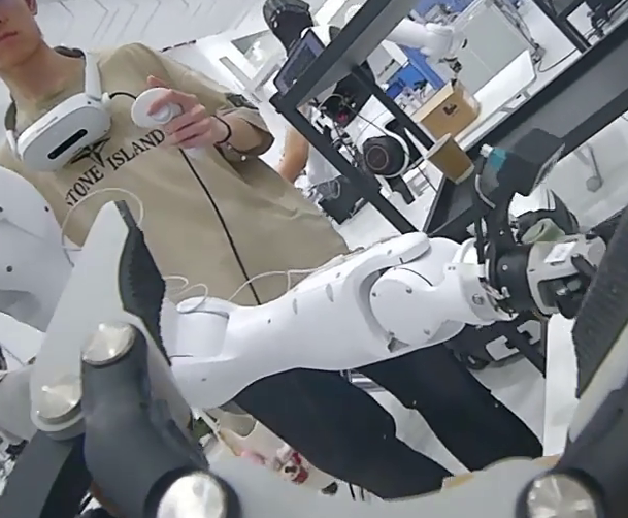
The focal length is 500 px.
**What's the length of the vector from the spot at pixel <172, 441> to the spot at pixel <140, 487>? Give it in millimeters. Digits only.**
7

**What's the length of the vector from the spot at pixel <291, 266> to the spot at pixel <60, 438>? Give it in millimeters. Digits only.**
807

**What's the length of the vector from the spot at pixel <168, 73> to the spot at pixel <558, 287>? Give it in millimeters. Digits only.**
842

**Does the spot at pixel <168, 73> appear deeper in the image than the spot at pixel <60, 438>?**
Yep

